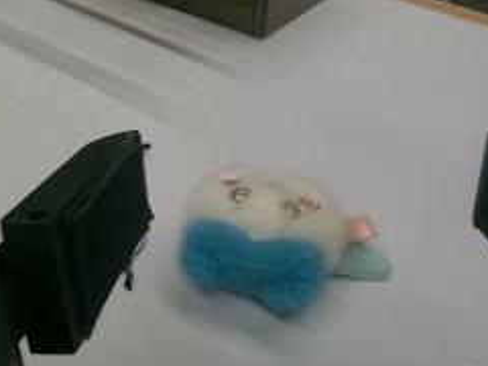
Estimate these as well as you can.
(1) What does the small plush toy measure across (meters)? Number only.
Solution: 0.054
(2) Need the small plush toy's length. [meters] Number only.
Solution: 0.090
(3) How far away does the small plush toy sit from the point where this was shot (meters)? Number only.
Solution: 0.164
